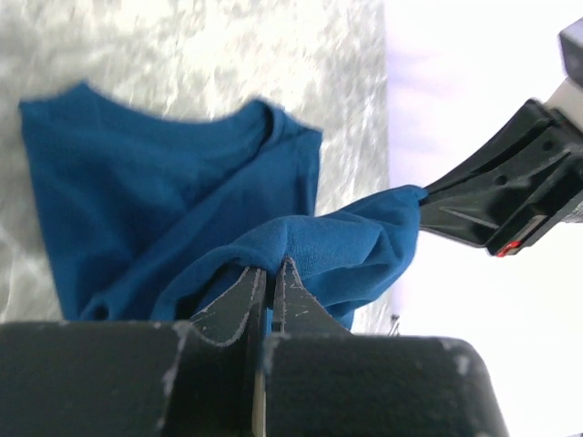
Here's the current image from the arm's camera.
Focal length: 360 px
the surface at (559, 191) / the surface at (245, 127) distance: 22.5 cm
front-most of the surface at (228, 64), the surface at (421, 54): The surface at (228, 64)
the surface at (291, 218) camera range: 15.4 cm
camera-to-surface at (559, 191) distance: 24.0 cm
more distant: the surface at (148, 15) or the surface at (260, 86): The surface at (260, 86)
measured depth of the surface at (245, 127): 27.1 cm
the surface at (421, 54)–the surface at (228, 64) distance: 38.1 cm
